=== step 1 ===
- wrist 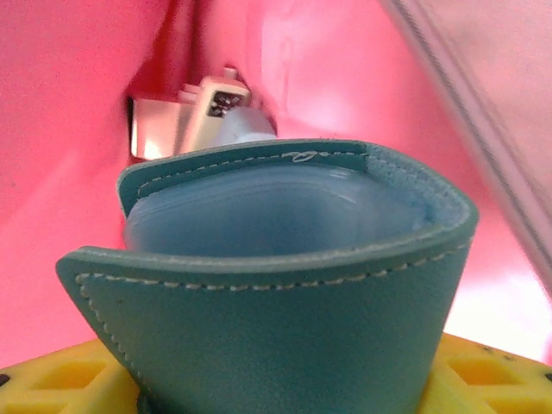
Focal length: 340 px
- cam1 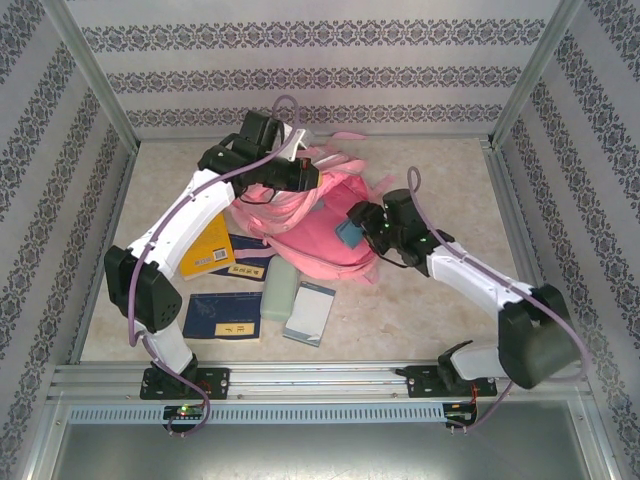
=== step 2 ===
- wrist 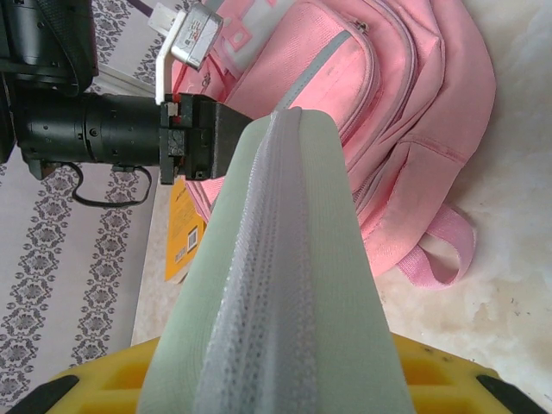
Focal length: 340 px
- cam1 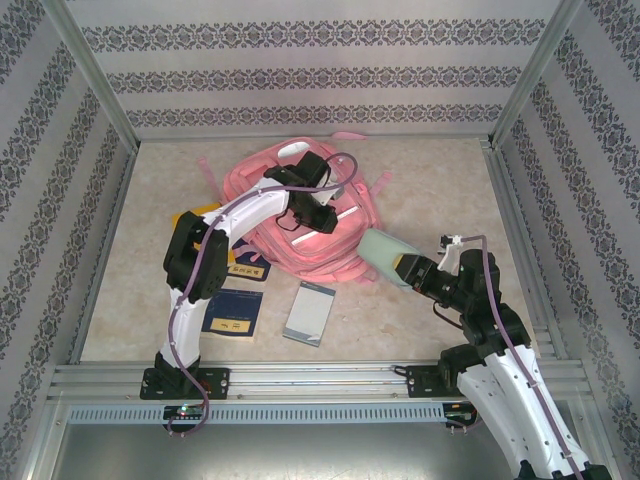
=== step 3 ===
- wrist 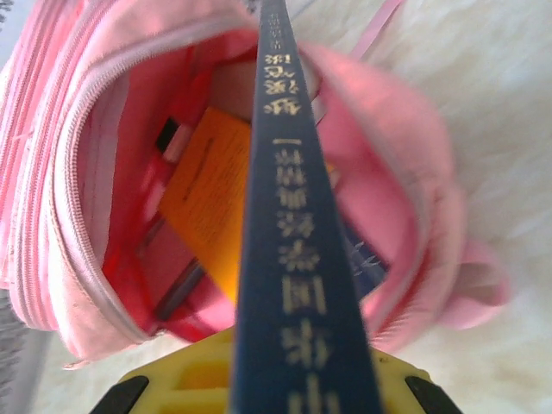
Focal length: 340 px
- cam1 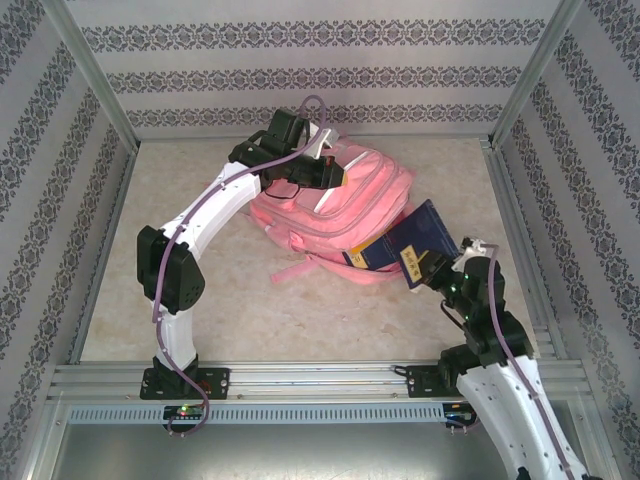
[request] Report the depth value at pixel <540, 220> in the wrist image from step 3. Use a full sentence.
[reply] From where the picture was taken, pixel <540, 220> in the wrist image from step 3 is about 21.7 cm away.
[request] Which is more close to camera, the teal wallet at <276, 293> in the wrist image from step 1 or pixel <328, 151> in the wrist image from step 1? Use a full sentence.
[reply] Of the teal wallet at <276, 293> in the wrist image from step 1 and pixel <328, 151> in the wrist image from step 1, the camera is closer to the teal wallet at <276, 293> in the wrist image from step 1.
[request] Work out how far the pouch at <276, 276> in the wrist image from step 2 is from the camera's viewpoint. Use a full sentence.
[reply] In camera coordinates, the pouch at <276, 276> in the wrist image from step 2 has a depth of 6.3 cm.
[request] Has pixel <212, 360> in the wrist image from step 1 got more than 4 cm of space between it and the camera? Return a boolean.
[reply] true
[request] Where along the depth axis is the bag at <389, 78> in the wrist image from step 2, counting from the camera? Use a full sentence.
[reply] The bag at <389, 78> in the wrist image from step 2 is at a depth of 25.7 cm.
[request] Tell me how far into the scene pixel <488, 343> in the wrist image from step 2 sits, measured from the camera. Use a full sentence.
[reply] From where the picture was taken, pixel <488, 343> in the wrist image from step 2 is about 21.5 cm away.
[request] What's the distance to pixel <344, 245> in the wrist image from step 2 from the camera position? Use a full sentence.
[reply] From where the picture was taken, pixel <344, 245> in the wrist image from step 2 is about 7.2 cm away.
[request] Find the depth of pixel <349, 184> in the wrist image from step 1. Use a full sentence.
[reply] The camera's distance to pixel <349, 184> in the wrist image from step 1 comes out to 10.2 cm.
